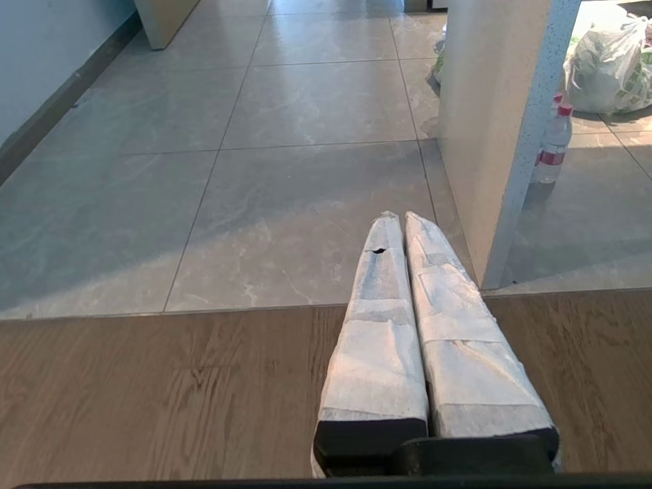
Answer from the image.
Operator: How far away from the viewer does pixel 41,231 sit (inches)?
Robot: Around 46.6 inches.
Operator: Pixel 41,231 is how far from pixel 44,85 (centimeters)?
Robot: Around 67.3 centimeters.
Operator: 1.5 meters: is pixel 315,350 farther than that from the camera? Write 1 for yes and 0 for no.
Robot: 0
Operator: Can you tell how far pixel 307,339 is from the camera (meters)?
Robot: Around 0.877 meters.
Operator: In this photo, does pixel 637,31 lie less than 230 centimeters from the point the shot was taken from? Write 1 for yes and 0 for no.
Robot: 1
